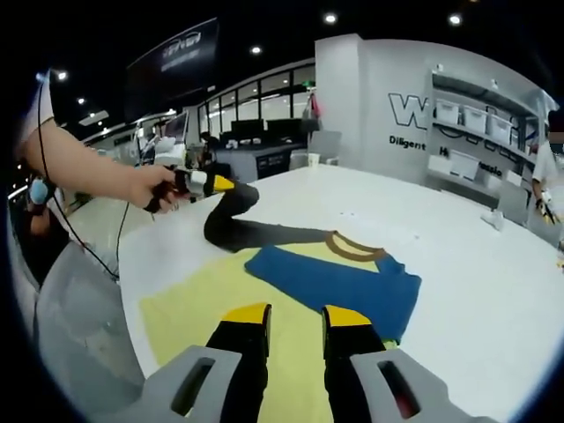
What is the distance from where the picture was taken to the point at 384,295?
263 millimetres

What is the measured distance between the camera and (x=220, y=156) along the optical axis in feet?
8.612

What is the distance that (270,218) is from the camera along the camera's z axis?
0.521m

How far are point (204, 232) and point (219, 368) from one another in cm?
46.6

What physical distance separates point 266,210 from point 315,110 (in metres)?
2.429

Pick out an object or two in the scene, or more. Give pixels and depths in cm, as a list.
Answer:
- garment (330, 278): 31.3 cm

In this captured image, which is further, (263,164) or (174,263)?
(263,164)

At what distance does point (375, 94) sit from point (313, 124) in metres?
1.052

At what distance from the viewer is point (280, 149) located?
2412 millimetres

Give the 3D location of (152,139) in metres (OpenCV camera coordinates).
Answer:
(-3.384, -1.944, 3.223)

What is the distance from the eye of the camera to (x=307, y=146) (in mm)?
2636

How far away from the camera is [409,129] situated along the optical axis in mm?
1947

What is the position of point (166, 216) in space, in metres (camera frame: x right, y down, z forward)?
(-0.453, -0.015, 0.563)

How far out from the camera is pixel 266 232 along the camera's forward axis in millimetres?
459

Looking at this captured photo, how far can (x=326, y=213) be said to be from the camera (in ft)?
1.785

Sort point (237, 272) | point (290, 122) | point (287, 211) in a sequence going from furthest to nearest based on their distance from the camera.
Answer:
point (290, 122)
point (287, 211)
point (237, 272)

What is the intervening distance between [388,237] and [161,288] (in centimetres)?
52.1

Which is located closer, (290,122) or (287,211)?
(287,211)
